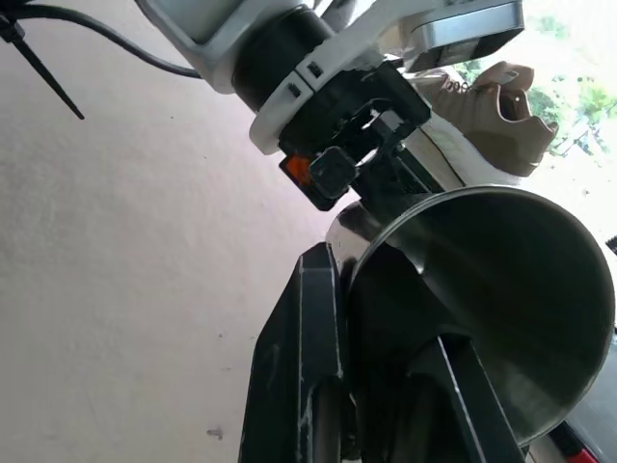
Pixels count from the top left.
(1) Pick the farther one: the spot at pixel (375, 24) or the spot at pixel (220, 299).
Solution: the spot at pixel (220, 299)
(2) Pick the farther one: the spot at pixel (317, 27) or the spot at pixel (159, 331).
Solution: the spot at pixel (159, 331)
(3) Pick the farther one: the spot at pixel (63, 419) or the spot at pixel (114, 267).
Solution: the spot at pixel (114, 267)
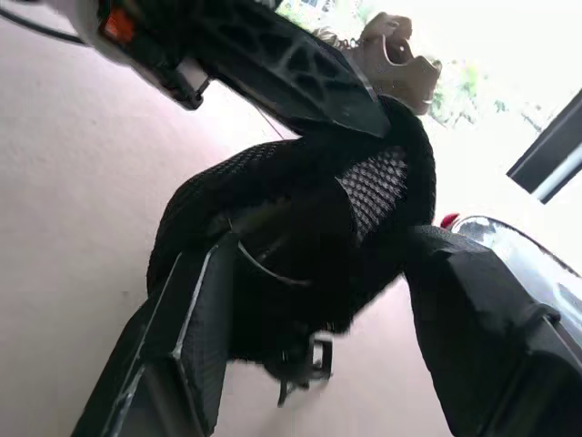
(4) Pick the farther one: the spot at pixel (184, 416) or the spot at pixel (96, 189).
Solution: the spot at pixel (96, 189)
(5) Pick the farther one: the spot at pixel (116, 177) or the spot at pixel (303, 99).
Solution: the spot at pixel (116, 177)
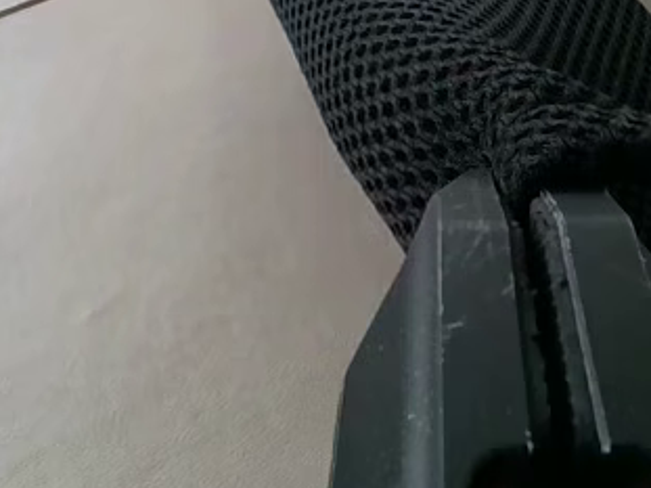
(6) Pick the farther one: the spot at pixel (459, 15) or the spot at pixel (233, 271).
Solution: the spot at pixel (233, 271)
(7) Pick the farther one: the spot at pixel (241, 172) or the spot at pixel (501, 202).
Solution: the spot at pixel (241, 172)
